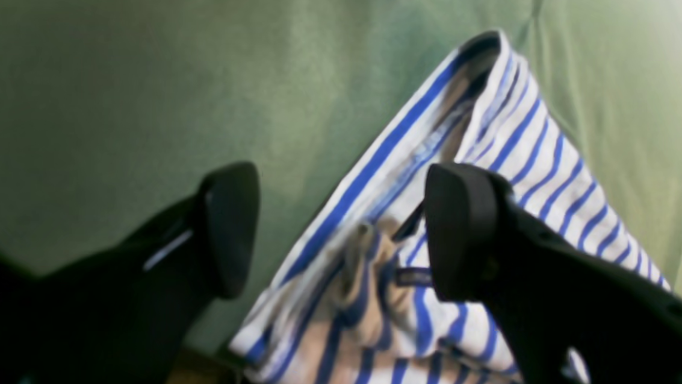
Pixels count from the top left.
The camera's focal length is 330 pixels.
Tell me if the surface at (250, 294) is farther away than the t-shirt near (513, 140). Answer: no
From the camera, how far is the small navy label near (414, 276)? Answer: 0.128 meters
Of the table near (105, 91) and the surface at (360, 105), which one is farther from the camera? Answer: the surface at (360, 105)
